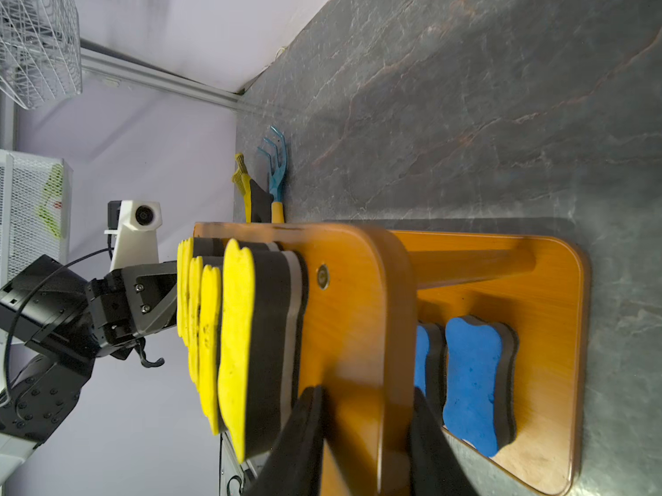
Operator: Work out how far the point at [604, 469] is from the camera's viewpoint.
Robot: 143 mm
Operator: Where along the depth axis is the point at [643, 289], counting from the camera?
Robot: 130 mm
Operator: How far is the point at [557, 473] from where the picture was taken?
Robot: 156 mm
